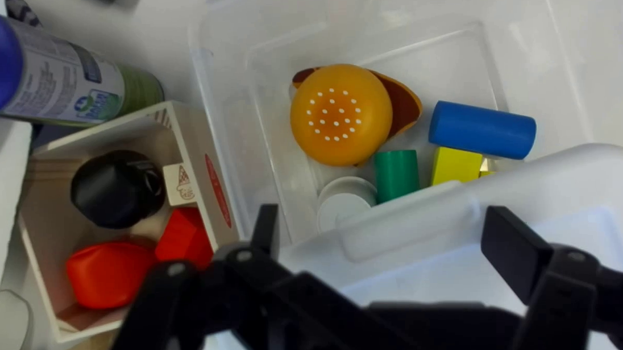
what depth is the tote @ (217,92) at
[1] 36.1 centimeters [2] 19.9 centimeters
[2] 19.9 centimeters
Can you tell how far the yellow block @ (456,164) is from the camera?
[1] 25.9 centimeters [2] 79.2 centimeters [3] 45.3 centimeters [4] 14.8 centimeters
[1] 25.9 centimeters
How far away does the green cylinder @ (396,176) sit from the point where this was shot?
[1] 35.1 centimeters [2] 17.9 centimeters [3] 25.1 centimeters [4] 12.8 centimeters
[3] 25.1 centimeters
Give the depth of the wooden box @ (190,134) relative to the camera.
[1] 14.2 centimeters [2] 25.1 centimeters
[2] 25.1 centimeters
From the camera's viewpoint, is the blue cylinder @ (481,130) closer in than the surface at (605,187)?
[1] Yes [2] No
[2] No
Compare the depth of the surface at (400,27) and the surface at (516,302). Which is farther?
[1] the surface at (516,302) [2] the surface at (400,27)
[2] the surface at (400,27)
